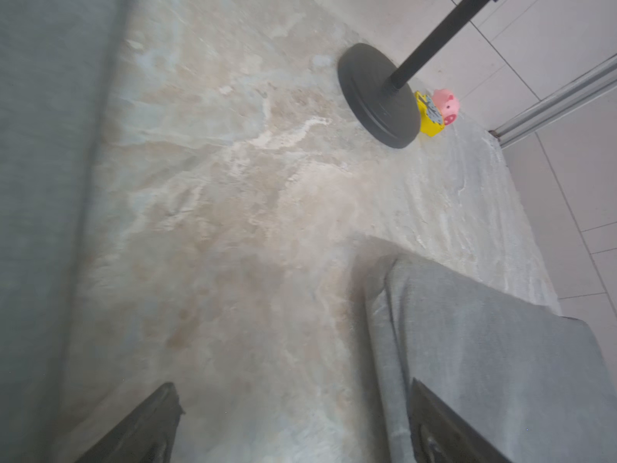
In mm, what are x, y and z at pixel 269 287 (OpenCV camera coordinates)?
(-23, 30, 146)

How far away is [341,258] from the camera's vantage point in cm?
18.5

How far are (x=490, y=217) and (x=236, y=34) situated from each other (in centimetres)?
38.1

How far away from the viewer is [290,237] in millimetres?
166

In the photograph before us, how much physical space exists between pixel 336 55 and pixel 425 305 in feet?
0.804

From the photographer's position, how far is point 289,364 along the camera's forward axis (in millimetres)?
137

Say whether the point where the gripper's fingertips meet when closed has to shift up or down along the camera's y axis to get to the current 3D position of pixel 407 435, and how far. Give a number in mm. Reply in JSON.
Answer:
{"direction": "down", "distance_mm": 43}

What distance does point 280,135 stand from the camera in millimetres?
192

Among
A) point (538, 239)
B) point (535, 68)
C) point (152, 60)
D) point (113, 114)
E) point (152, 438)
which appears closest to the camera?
point (152, 438)

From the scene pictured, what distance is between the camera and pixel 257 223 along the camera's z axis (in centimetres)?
15.5

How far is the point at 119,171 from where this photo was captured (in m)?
0.121

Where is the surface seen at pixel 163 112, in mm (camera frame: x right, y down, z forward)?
(-82, -63, 144)

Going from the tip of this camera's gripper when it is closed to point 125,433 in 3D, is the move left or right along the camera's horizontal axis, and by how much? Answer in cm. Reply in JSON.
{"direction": "left", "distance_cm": 4.4}

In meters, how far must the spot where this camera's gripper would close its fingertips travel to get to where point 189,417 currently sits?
0.051

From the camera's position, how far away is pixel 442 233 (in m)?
0.282

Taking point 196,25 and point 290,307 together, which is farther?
point 196,25

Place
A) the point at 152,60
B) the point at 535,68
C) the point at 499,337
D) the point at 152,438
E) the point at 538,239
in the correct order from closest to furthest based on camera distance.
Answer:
1. the point at 152,438
2. the point at 152,60
3. the point at 499,337
4. the point at 535,68
5. the point at 538,239

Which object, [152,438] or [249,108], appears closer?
[152,438]

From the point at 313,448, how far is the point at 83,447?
9.9cm

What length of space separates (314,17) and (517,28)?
303 millimetres

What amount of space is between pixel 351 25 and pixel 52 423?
1.392 feet

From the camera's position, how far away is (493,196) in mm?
412

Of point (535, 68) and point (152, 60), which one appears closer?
point (152, 60)

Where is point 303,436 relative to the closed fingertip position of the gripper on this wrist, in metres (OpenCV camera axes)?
(0.002, 0.044, 0.035)

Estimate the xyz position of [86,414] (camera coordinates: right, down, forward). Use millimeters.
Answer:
(-80, 62, 87)

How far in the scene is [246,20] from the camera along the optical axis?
21.3 centimetres

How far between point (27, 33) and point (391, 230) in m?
0.234
